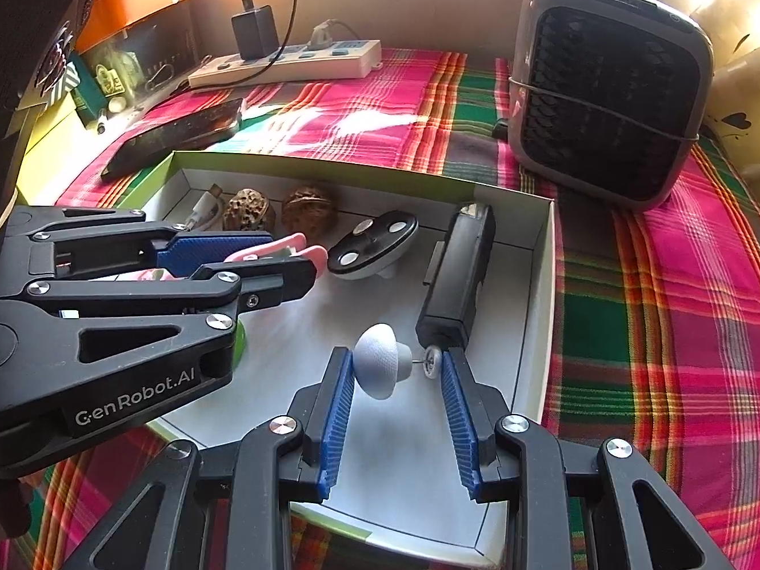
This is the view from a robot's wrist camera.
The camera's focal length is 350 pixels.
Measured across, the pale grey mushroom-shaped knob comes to 1.9 cm.
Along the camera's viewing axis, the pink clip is 15.4 cm out.
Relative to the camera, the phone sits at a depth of 26.9 cm.
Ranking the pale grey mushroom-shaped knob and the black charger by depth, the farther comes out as the black charger.
